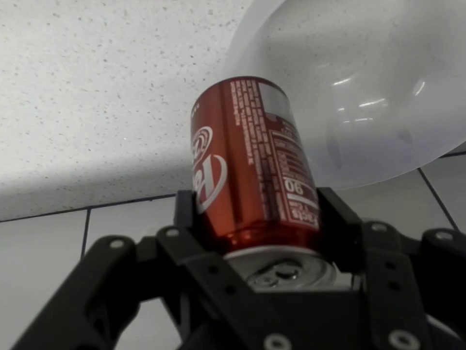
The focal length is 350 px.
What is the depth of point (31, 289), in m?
0.40
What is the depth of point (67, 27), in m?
0.28
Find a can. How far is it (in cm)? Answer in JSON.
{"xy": [256, 202], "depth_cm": 13.5}
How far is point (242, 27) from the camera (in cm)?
21.3
